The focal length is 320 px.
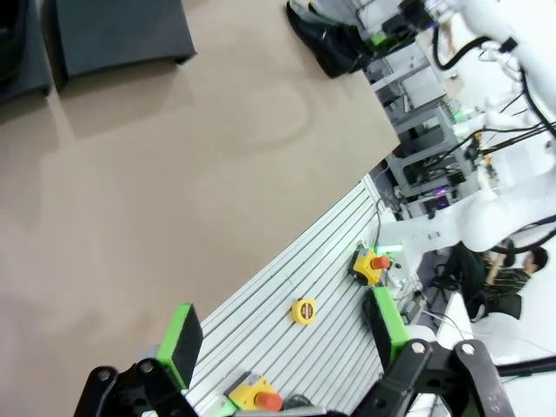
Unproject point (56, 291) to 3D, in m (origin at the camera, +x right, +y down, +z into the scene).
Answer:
(-0.264, 0.092, 0.301)

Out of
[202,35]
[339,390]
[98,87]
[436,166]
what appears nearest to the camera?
[98,87]

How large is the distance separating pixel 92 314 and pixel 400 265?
86.9cm

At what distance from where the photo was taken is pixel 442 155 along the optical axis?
245.0 centimetres

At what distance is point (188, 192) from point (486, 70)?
12.293 feet

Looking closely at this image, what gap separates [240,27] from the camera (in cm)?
62.6

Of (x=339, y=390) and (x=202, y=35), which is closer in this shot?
(x=202, y=35)

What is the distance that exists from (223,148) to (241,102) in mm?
118

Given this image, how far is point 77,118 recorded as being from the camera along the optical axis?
1.189ft

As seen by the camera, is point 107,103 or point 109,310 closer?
point 109,310

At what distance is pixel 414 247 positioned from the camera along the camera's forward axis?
882mm

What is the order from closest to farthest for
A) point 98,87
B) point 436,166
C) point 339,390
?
point 98,87, point 339,390, point 436,166

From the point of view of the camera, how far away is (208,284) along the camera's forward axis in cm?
44.0

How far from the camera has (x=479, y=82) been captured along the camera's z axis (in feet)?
9.462

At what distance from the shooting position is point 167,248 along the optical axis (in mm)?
414

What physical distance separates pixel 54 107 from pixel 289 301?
60.6 cm

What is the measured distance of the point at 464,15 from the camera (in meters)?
0.522

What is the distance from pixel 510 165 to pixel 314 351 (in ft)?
11.219

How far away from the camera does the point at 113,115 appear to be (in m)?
0.400

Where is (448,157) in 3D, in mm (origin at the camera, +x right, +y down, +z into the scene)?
(1456, -482, 2445)

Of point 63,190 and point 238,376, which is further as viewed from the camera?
point 238,376

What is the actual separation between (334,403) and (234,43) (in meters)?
0.894

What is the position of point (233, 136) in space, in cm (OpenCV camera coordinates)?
(-8.2, -13.4, 54.0)
